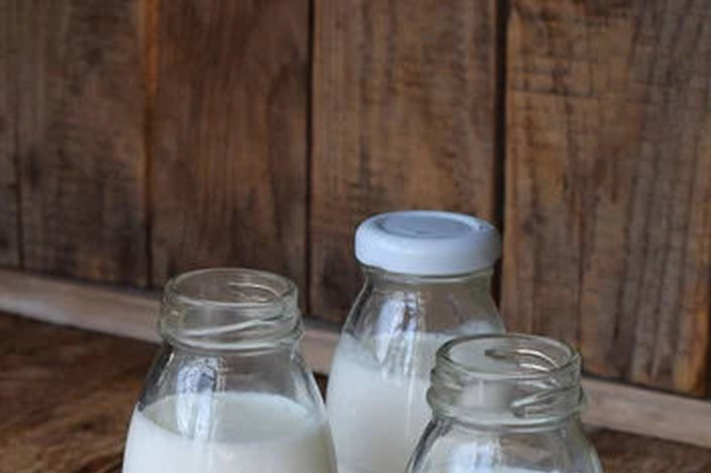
In camera coordinates, the spot at pixel 637,164 has a depth of 1.26 m.
From the viewpoint of this photo, the bottle neck near 508,383 is 0.77 m away.
The distance of the bottle neck near 508,383 from the spot at pixel 457,197 is about 0.57 m.
The photo places the spot at pixel 253,302 at a depth of 0.83 m.
The estimated depth of the spot at pixel 457,197 from the camera is 1.33 m.
From the lens, the spot at pixel 328,91 is about 1.34 m away.
Going straight from the spot at pixel 253,302 to the spot at pixel 637,164 covers 0.47 m.
